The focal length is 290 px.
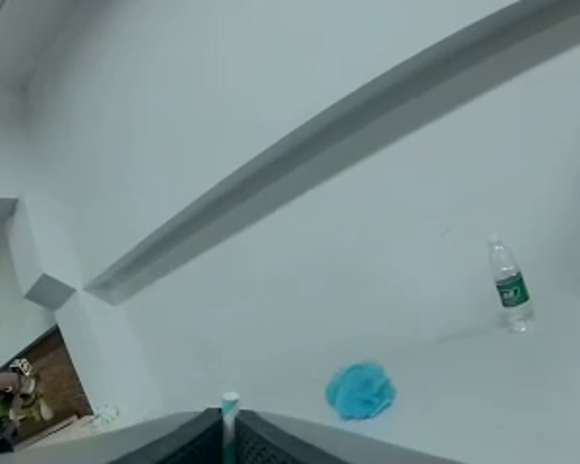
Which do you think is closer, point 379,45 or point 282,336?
point 379,45

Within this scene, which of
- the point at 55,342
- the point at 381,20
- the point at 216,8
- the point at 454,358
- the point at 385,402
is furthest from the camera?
the point at 55,342

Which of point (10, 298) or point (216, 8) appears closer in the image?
point (216, 8)

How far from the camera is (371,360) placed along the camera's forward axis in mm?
968

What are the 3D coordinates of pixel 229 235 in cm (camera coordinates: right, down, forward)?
(-24.3, 1.3, 117.4)

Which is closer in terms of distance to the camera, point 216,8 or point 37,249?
point 216,8

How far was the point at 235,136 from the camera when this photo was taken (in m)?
0.99

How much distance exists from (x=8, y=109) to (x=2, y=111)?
5.0cm

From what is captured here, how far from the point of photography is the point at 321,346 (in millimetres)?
1035

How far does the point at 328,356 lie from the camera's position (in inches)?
40.33

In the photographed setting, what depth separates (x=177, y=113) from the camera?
42.46 inches

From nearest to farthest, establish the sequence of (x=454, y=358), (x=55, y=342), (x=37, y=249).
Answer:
(x=454, y=358)
(x=37, y=249)
(x=55, y=342)

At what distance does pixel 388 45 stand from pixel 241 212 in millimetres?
762

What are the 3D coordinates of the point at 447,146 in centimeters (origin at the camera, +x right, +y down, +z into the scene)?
(49.6, -27.2, 89.8)

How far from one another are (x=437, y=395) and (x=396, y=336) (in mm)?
435

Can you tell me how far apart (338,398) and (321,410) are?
4.36 inches

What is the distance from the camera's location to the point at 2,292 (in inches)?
78.21

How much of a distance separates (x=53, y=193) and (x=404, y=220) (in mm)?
1863

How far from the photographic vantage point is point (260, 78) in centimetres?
95.3

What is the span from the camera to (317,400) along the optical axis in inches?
28.07

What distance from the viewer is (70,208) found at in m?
1.36

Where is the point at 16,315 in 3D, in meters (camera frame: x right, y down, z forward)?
(-2.482, 0.710, 1.894)

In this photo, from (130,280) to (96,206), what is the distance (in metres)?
0.43
